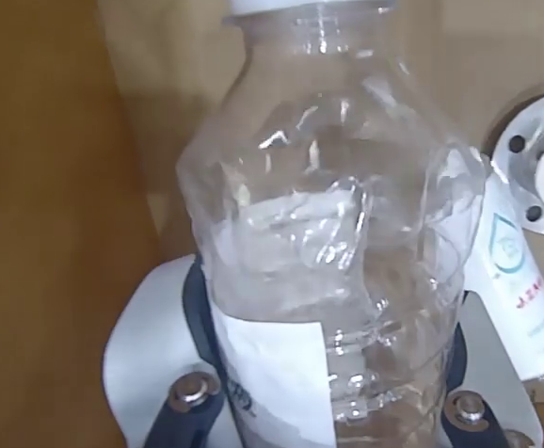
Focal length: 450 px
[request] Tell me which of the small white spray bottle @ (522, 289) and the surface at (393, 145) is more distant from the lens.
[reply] Probably the small white spray bottle @ (522, 289).
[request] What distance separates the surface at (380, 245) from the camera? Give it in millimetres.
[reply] About 80 mm.
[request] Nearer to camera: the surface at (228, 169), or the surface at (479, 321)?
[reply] The surface at (228, 169) is closer to the camera.
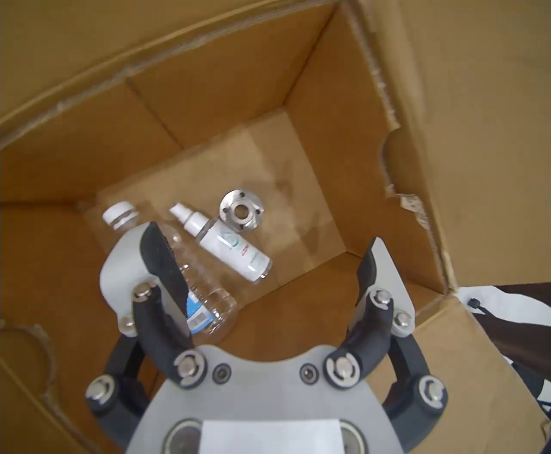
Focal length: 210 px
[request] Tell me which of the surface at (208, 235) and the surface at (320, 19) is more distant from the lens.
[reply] Probably the surface at (208, 235).
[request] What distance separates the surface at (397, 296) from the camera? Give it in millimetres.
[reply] About 84 mm.
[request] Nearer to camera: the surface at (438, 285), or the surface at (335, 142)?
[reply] The surface at (438, 285) is closer to the camera.
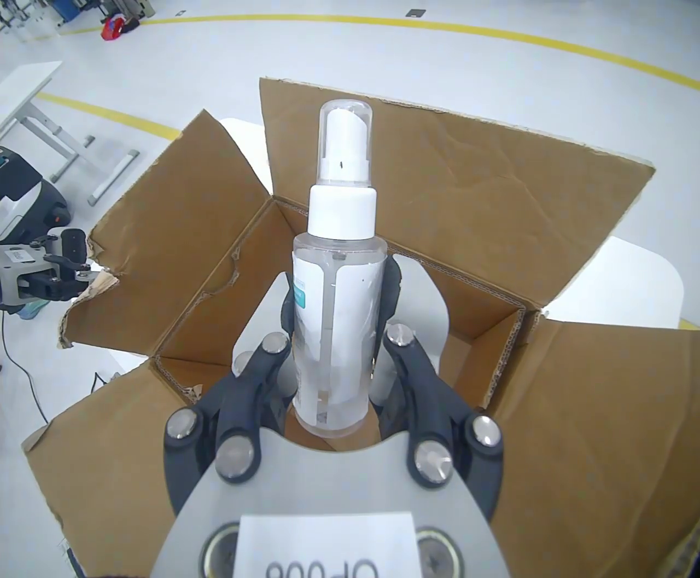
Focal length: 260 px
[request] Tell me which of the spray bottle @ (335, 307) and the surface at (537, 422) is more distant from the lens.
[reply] Probably the surface at (537, 422).
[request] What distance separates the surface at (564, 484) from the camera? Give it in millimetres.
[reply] About 132 mm.
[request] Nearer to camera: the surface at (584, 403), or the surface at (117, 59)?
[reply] The surface at (584, 403) is closer to the camera.
